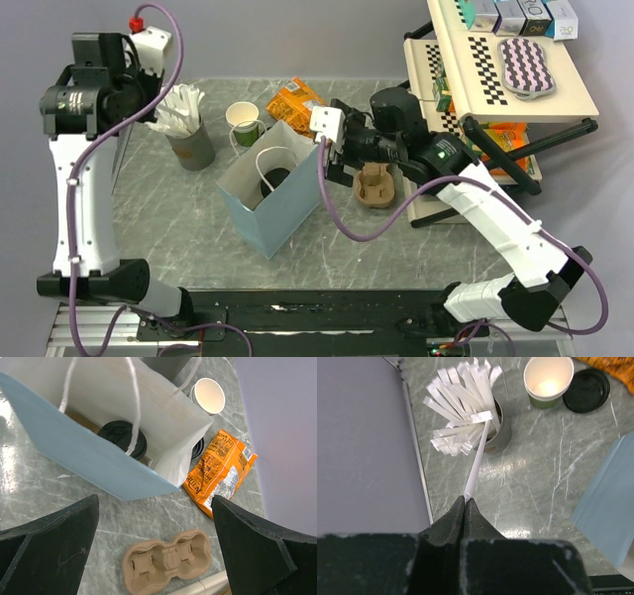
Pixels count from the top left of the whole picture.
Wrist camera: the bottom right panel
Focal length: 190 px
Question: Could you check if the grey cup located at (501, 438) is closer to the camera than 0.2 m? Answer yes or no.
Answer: No

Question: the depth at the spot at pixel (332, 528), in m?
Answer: 0.318

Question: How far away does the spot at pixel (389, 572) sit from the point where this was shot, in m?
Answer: 0.030

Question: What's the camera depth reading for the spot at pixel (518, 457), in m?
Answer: 0.501

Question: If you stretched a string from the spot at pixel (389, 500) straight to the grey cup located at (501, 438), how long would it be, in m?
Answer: 0.299

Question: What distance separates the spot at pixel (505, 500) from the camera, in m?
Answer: 0.510

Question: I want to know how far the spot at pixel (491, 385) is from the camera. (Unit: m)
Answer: 0.327

